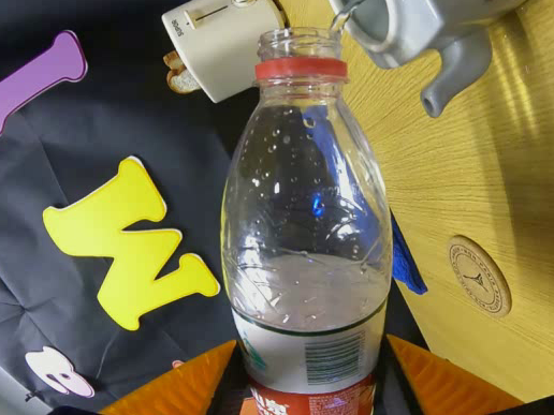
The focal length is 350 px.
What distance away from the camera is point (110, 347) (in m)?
0.691

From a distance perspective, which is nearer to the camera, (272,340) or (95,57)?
(272,340)

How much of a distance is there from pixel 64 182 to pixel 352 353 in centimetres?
66.8

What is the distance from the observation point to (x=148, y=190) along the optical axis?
0.583 metres

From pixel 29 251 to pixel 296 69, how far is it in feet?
2.625

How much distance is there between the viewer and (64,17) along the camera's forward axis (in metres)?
0.532

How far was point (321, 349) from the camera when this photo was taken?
0.100m

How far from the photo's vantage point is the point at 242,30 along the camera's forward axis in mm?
349

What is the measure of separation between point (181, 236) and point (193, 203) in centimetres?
7.3

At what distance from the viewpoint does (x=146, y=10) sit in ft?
1.741

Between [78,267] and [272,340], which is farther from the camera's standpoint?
[78,267]

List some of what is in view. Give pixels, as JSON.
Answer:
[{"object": "water bottle", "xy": [306, 237]}]

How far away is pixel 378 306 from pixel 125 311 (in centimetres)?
68.4

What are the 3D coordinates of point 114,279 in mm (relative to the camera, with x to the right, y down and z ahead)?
(-333, 164, 629)

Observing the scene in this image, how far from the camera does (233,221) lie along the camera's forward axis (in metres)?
0.104

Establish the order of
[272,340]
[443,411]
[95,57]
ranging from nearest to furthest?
1. [443,411]
2. [272,340]
3. [95,57]

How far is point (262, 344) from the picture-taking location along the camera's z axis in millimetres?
105

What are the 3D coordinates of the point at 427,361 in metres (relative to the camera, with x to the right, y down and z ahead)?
(0.055, 0.067, 0.108)
